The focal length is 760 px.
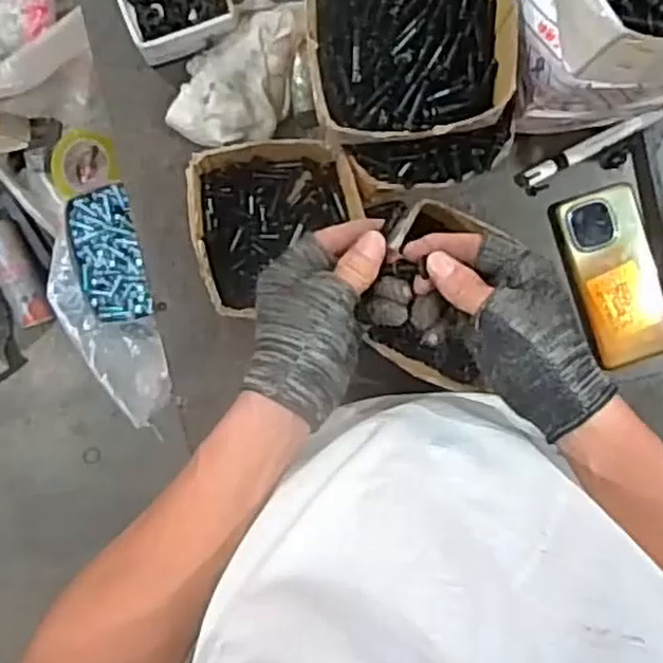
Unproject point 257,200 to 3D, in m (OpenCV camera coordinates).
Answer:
(-0.067, -0.119, 0.687)

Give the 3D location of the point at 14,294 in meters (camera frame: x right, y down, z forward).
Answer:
(-0.541, -0.064, 1.303)

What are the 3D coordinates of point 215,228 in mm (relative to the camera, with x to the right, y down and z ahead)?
(-103, -91, 669)

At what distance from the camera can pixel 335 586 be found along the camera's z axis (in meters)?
0.376

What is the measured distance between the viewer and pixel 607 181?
2.323 feet

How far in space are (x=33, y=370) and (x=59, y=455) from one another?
0.157m

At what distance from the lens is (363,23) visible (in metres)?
0.567

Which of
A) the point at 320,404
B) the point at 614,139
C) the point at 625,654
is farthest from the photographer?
the point at 614,139

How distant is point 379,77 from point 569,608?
398 millimetres

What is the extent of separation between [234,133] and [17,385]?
857 mm

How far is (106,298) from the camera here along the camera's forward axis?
3.265ft

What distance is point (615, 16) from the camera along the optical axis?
45.5 cm

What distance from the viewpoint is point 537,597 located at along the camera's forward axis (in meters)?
0.347

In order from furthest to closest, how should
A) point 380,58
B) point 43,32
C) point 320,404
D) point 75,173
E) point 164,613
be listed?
point 75,173, point 43,32, point 380,58, point 320,404, point 164,613

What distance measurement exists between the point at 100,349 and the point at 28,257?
0.362m

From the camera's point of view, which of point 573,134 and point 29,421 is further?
point 29,421

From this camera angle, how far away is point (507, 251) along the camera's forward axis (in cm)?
47.8

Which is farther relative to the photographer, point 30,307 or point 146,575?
point 30,307

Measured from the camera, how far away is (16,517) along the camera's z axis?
4.494 ft

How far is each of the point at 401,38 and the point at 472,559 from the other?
38.7 cm

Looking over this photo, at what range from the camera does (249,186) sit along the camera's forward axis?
682mm

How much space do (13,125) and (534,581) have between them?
1078 mm

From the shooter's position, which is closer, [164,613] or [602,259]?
[164,613]
